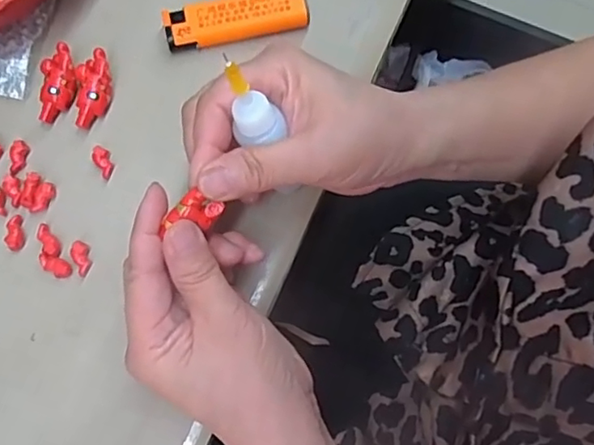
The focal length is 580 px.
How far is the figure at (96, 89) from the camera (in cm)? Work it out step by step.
Edges: (94, 49), (94, 123)
Real span ≈ 4.1 cm
Apparent span = 123 − 49 = 74 px
Depth = focal length × real span ÷ apparent span = 580 × 4.1 ÷ 74 = 32.1 cm
